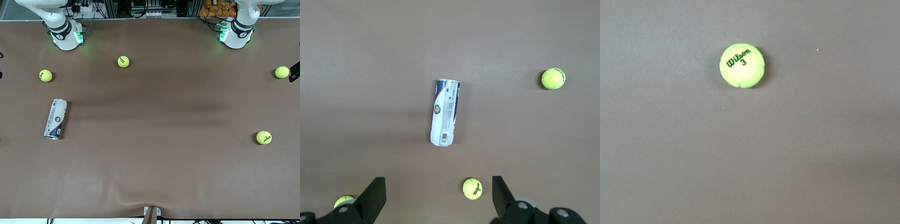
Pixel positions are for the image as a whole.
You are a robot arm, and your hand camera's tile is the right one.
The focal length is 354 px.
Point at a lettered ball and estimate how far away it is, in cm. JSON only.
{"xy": [742, 65], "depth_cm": 51.8}
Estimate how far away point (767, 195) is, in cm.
61.6
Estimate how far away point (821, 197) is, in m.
0.617
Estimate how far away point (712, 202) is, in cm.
61.9
